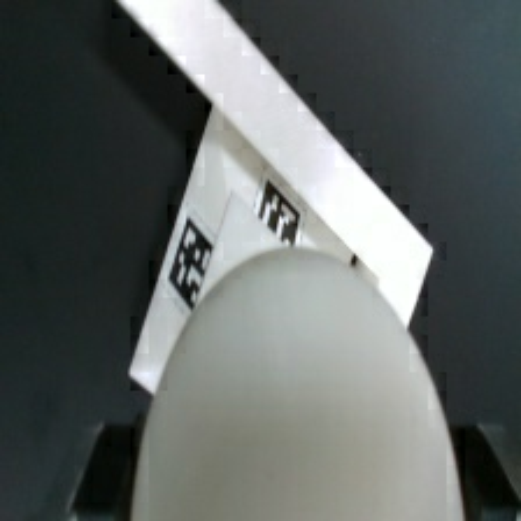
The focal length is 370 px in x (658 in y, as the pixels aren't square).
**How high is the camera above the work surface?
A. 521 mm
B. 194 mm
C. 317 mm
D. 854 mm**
B

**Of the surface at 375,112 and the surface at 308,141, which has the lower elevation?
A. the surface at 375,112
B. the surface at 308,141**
A

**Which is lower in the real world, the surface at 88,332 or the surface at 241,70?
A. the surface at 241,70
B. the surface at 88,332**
B

